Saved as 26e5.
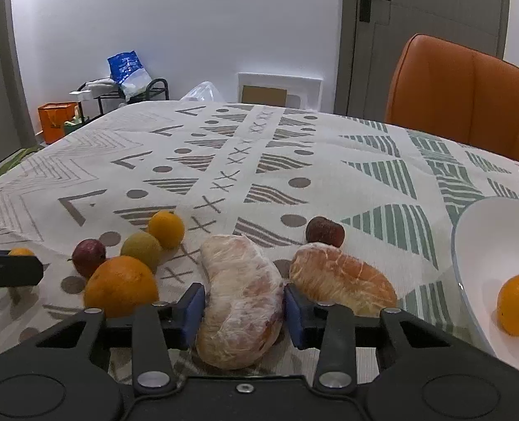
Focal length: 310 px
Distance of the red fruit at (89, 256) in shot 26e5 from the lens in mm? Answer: 168mm
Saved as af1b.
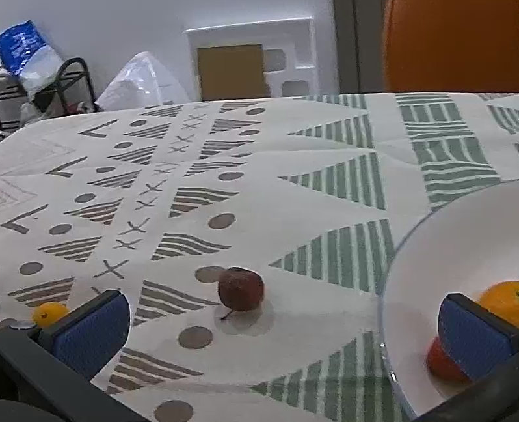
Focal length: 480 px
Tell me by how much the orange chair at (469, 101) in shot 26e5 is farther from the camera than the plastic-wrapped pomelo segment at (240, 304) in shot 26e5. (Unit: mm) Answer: 439mm
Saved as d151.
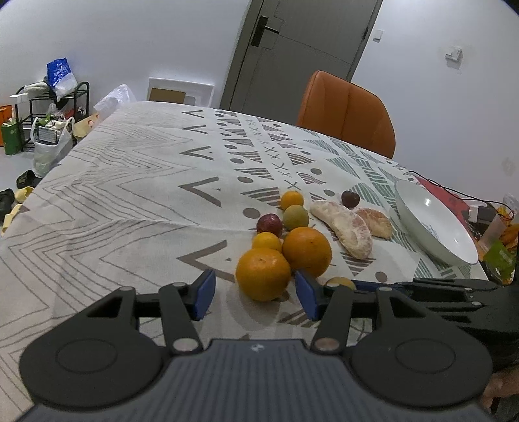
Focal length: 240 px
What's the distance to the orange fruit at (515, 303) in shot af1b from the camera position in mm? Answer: 184mm
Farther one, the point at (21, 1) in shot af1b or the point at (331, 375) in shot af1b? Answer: The point at (21, 1) in shot af1b
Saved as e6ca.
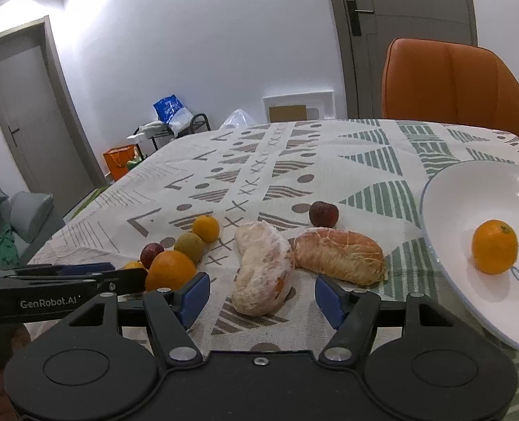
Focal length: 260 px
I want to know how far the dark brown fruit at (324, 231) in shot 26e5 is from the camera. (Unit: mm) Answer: 195mm
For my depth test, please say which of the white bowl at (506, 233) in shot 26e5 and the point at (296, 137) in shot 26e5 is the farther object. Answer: The point at (296, 137) in shot 26e5
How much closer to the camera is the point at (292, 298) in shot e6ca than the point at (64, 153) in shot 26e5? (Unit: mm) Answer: 156mm
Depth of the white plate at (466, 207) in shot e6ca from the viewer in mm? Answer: 174mm
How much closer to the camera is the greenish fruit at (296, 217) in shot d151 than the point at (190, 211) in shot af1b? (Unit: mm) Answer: 103mm
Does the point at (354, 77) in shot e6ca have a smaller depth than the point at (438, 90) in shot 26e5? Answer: No
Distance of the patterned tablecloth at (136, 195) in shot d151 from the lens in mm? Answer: 209mm
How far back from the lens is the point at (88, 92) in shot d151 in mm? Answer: 1226mm
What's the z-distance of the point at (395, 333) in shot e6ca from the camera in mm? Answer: 118mm
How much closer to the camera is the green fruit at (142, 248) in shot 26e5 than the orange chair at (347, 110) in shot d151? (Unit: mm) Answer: 633mm
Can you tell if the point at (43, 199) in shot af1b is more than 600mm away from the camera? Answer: No
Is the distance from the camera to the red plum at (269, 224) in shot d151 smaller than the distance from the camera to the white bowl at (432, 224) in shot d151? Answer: Yes
